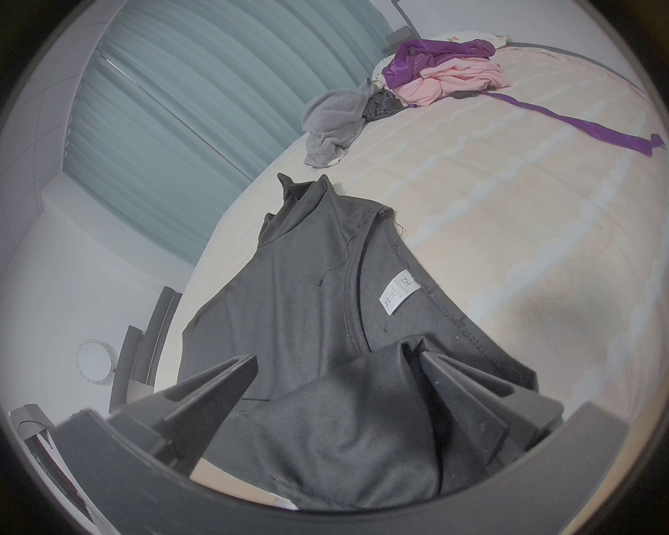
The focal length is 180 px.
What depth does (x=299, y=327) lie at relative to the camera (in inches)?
6.60

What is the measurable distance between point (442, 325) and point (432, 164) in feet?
0.574

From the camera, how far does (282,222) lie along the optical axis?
0.310 metres

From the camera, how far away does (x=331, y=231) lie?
21.3 centimetres

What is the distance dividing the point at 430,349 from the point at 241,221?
701 millimetres

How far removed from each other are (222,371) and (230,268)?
0.408 meters

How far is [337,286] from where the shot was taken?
0.163m

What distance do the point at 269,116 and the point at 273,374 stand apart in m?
1.656

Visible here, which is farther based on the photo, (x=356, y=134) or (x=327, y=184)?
(x=356, y=134)

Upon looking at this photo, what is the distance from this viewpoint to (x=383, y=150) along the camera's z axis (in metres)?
0.253

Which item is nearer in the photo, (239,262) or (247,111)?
(239,262)

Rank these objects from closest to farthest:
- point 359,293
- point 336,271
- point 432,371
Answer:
point 432,371 → point 359,293 → point 336,271

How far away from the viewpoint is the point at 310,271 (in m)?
0.198

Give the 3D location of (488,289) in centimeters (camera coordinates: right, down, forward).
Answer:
(9.6, 1.4, 9.1)

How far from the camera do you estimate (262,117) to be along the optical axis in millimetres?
1103

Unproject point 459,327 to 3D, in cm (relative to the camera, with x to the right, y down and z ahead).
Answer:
(7.5, 3.5, 9.1)

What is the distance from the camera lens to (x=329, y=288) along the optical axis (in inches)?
6.57

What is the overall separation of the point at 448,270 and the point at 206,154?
1909 millimetres

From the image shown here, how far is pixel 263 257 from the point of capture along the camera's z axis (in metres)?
0.296

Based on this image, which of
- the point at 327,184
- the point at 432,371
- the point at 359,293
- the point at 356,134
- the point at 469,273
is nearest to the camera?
the point at 432,371

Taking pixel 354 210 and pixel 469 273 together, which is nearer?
pixel 469 273

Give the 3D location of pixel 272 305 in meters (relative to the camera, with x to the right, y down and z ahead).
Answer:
(-0.076, 0.046, 0.214)

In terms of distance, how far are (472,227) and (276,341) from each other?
206mm
